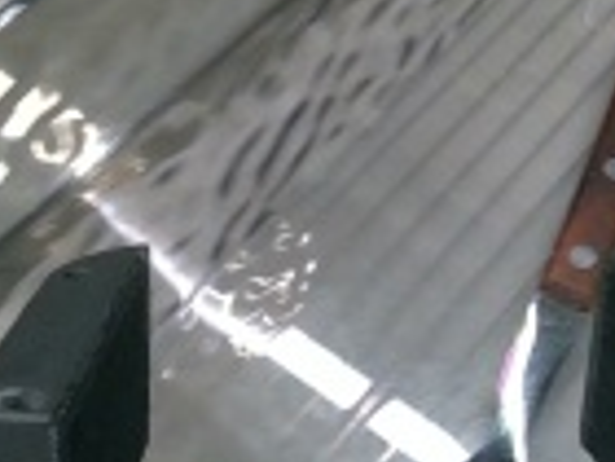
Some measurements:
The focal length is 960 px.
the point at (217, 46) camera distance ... 24.4 cm
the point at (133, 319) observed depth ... 9.1 cm
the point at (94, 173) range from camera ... 23.1 cm
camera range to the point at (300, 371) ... 22.2 cm
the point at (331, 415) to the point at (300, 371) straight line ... 1.3 cm
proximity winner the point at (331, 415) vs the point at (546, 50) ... The point at (331, 415)
